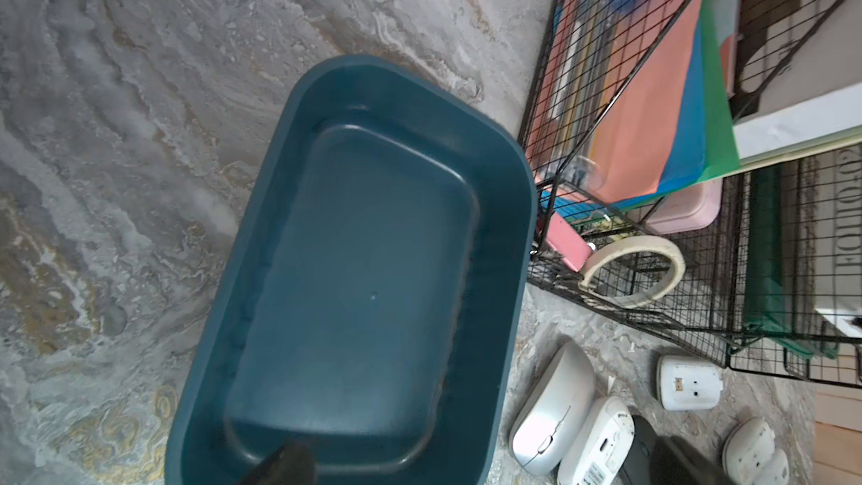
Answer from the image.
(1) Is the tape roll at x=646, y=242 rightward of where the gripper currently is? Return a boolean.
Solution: true
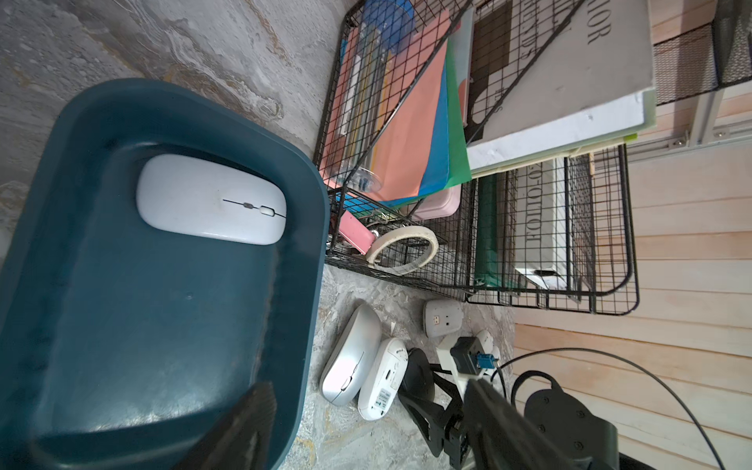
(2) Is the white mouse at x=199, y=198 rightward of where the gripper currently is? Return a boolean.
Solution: false
